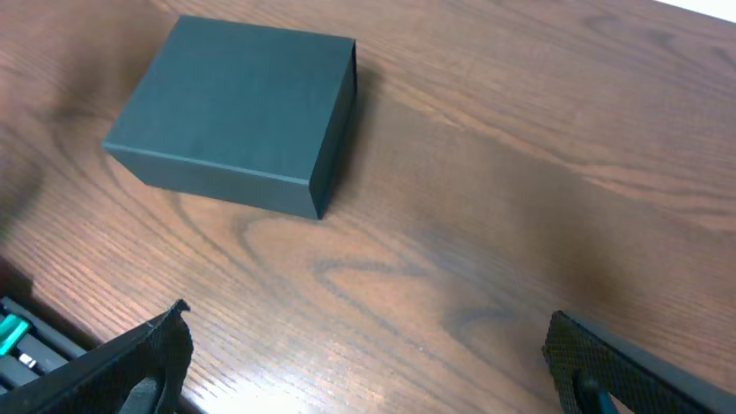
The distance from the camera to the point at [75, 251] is three hundred eighty-three millimetres.
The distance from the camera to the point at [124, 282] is three hundred sixty-eight millimetres.
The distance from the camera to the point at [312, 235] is three hundred eighty-eight millimetres.
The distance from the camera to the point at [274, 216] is three hundred ninety-seven millimetres.
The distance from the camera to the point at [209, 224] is three hundred ninety-three millimetres.
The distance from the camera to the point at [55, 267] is three hundred seventy-five millimetres.
